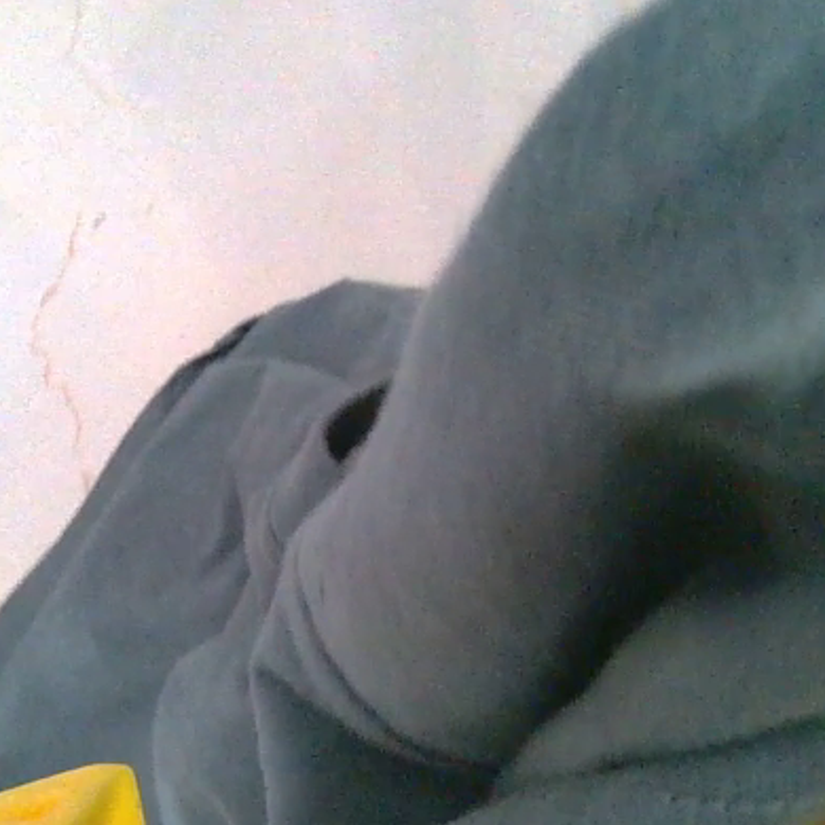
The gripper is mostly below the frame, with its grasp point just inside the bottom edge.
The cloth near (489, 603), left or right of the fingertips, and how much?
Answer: 9 mm right.
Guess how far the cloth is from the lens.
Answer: 77 mm.
